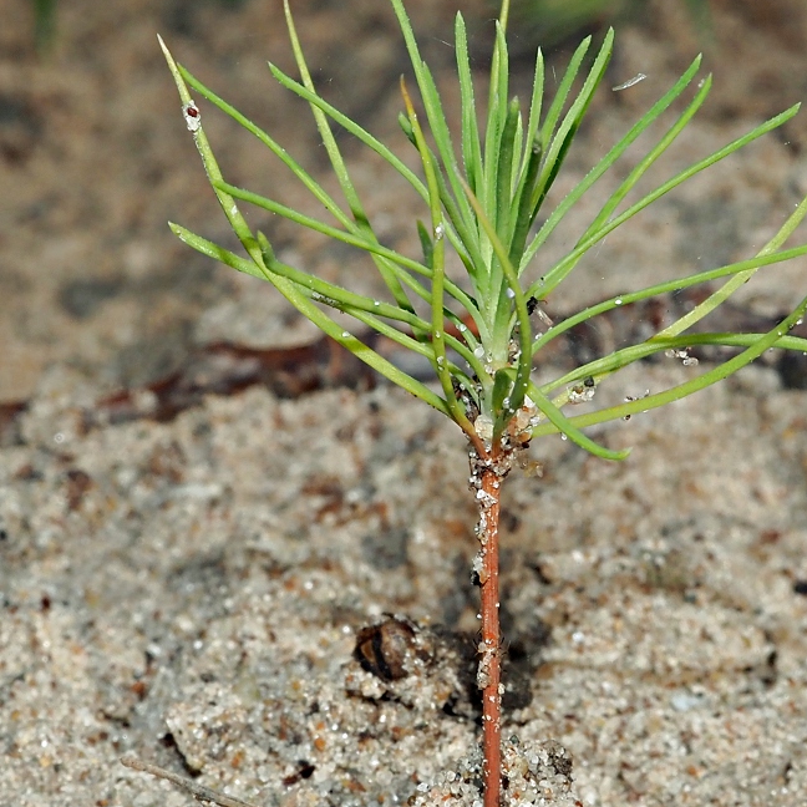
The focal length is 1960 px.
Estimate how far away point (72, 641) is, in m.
0.172
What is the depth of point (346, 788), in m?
0.159
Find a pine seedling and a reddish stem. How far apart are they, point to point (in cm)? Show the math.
Pine seedling: at (500, 270), depth: about 13.9 cm
Reddish stem: at (491, 654), depth: about 14.5 cm
Gap in the image plane: about 2.8 cm
Depth gap = 14.5 - 13.9 = 0.6 cm
Straight-line distance = sqrt(gap in the image plane^2 + depth gap^2) = sqrt(2.8^2 + 0.6^2) = 2.9 cm
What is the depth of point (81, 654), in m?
0.171
